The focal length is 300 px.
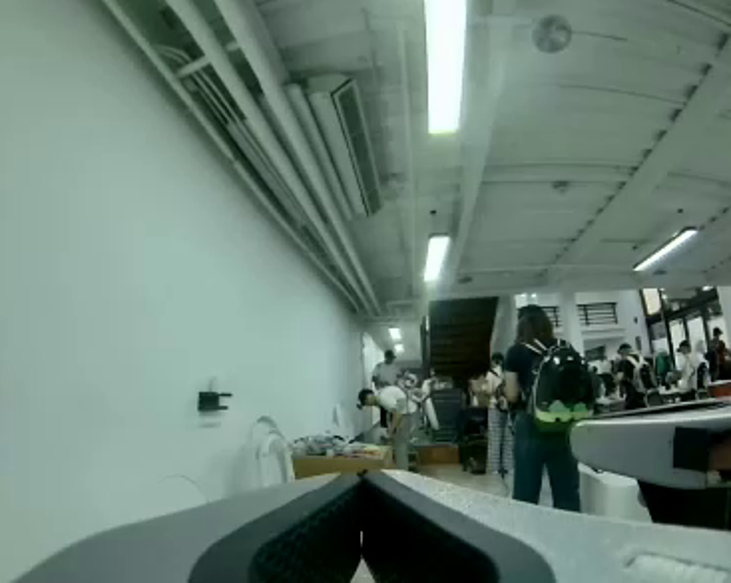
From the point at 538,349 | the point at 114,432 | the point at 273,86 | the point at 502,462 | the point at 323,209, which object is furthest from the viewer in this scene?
the point at 502,462

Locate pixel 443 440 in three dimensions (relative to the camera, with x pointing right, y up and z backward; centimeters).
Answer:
(119.2, -226.5, -417.2)

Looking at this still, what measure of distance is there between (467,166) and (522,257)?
2273 millimetres

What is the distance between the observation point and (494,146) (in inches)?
86.23

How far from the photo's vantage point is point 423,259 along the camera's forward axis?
3.764m

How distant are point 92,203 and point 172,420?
0.960m

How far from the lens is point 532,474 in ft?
4.917

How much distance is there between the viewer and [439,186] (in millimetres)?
2643

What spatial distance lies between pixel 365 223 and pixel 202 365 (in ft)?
7.549

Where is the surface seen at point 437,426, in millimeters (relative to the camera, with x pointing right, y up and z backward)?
(999, -1867, -3849)

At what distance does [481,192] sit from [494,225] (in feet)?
2.185

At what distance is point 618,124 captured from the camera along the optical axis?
1.793m

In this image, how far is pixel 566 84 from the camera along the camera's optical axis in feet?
5.184

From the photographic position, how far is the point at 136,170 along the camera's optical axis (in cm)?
108.2

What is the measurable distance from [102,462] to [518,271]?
4944mm

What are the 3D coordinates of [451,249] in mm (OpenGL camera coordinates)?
(992, 493, -3424)

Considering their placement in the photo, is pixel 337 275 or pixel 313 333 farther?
pixel 337 275

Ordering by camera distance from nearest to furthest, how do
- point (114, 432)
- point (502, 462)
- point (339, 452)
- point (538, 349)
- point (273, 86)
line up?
point (114, 432), point (273, 86), point (538, 349), point (339, 452), point (502, 462)

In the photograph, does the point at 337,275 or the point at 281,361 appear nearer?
the point at 281,361

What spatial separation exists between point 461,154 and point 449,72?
102.4 centimetres

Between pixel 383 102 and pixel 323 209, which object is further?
pixel 323 209

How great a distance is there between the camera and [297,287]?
9.399 feet

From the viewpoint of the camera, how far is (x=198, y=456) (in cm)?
123.8
